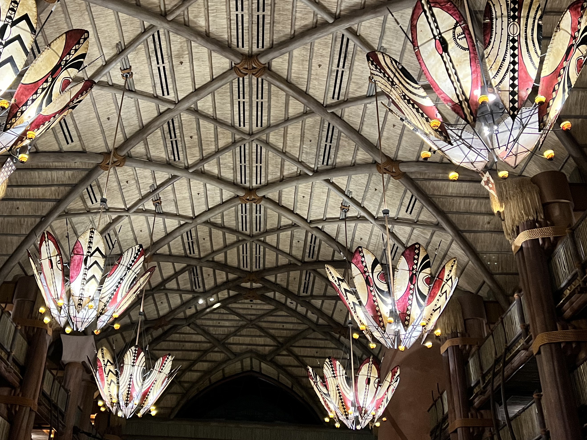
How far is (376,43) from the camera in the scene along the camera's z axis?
61.3ft

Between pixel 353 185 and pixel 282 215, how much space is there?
4075 millimetres

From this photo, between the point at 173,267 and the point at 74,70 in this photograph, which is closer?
the point at 74,70

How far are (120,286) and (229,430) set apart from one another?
22941 millimetres

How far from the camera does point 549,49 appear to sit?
10241 millimetres

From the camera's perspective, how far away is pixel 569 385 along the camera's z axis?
16.0 m

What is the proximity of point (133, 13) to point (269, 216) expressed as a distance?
12.0 metres

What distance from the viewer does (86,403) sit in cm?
3147

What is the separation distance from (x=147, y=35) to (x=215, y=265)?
46.2 ft

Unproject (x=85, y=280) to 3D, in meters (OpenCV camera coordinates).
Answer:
(-4.69, 1.38, 15.43)

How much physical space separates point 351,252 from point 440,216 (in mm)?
6053

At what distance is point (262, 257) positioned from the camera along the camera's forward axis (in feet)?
100

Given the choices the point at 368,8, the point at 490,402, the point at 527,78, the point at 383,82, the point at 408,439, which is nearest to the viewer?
the point at 527,78

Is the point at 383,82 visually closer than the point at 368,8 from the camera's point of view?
Yes

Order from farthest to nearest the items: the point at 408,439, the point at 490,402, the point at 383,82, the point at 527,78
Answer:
the point at 408,439 → the point at 490,402 → the point at 383,82 → the point at 527,78

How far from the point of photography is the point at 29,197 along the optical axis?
22592 millimetres

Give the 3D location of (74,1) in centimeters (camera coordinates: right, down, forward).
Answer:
(-557, -558, 1709)

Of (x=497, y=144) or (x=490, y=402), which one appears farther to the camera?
(x=490, y=402)

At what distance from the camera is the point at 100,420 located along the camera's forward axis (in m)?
33.8

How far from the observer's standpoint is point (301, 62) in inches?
780

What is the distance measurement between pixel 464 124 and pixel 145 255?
13671 millimetres

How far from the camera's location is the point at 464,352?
954 inches

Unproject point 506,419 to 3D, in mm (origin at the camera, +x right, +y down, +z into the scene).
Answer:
(5622, 5279, 19287)
